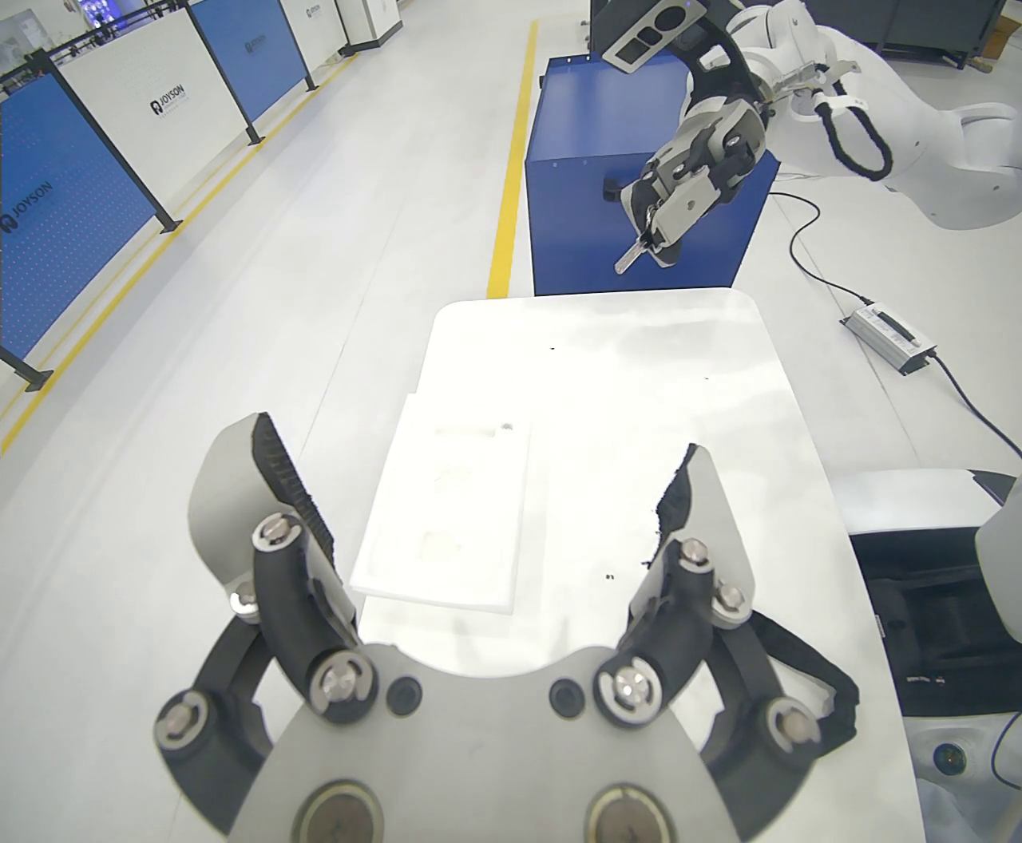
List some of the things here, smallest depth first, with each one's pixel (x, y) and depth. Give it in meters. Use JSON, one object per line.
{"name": "white foam tray", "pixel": [444, 522], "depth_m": 0.500}
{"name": "blue metal cabinet", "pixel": [595, 122], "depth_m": 0.704}
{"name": "silver power adapter", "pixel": [905, 347], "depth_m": 1.181}
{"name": "white partition panel", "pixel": [159, 96], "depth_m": 2.458}
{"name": "blue partition panel", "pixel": [253, 43], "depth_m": 3.192}
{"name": "white partition panel", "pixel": [318, 32], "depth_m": 4.055}

